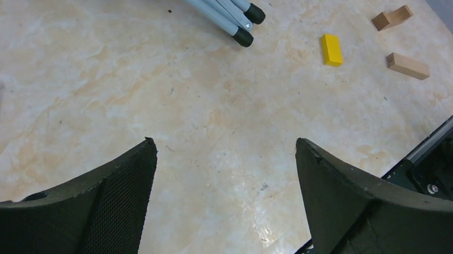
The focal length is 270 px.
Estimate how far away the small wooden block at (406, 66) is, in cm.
47.4
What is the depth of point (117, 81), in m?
0.312
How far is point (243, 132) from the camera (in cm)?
33.6
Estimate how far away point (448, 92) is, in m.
0.486
